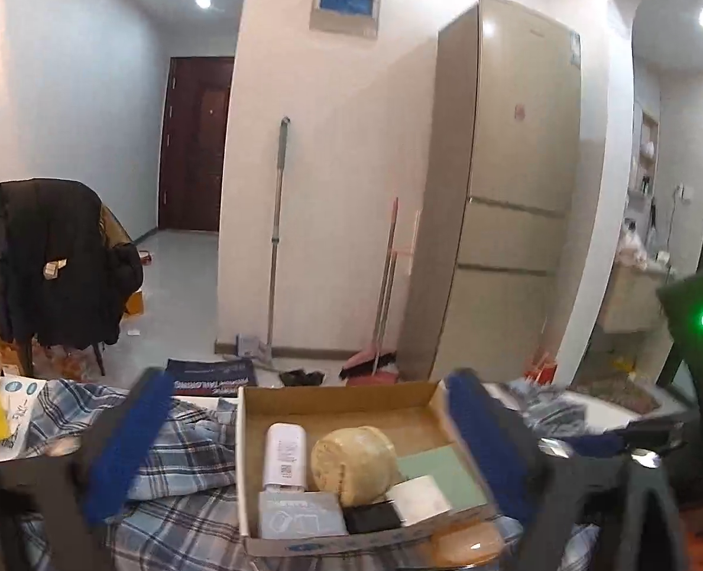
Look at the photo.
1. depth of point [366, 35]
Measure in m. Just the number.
1.40
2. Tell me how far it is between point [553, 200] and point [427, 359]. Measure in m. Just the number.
0.85
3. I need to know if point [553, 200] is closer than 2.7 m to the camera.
yes
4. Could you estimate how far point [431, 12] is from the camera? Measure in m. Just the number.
1.39
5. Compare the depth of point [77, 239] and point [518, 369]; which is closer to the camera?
point [77, 239]
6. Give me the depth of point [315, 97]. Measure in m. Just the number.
1.47
